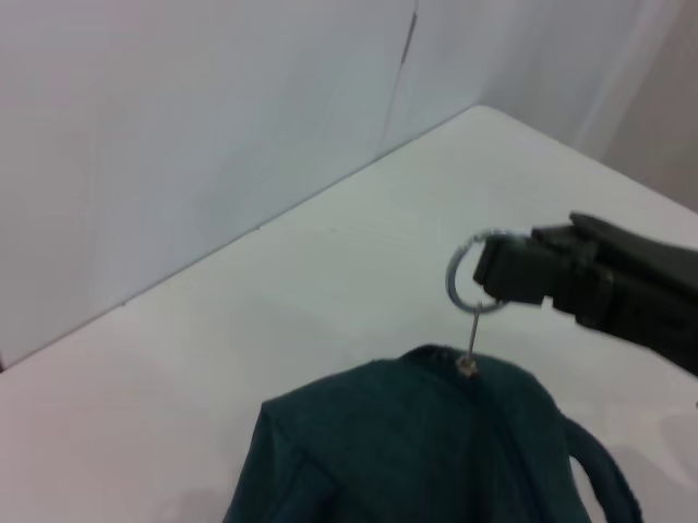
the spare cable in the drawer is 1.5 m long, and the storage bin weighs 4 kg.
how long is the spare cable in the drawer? the spare cable is 1.5 m long.
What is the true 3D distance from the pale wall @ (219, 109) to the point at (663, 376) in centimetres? approx. 39.1cm
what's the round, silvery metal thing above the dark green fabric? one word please ring
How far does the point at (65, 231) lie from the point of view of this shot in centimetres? approx. 38.2cm
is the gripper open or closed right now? it's closed.
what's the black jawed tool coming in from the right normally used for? it's used for grabbing and holding things.
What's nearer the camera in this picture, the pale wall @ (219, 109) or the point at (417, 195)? the pale wall @ (219, 109)
